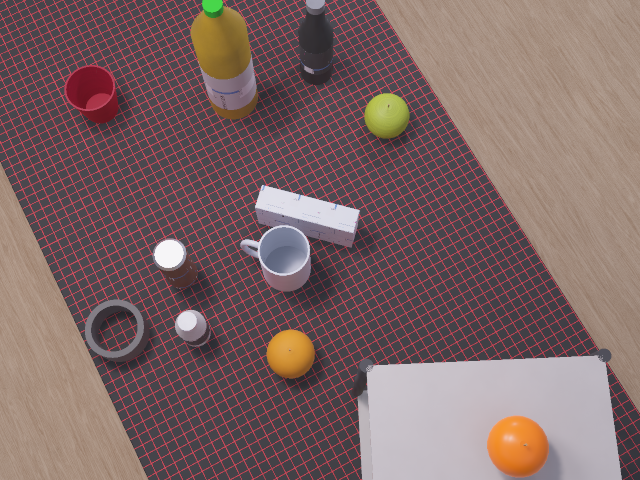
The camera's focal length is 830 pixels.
Estimate the camera's range to the box at (307, 215). (Unit: meters) About 1.37 m
Distance between the box at (307, 215) and the bottle at (193, 328) please
(Unit: meters) About 0.26 m
What distance is the bottle at (193, 328) from the camera at? (Unit: meters) About 1.31 m
does the camera sit more than 3 m from pixel (312, 70)
True or false? False
Camera-to-pixel (243, 107) range? (Unit: meters) About 1.48 m
How far does the camera sit from pixel (233, 86)? (Unit: meters) About 1.39 m
How much distance separates the camera from pixel (375, 126)? (Unit: meters) About 1.45 m
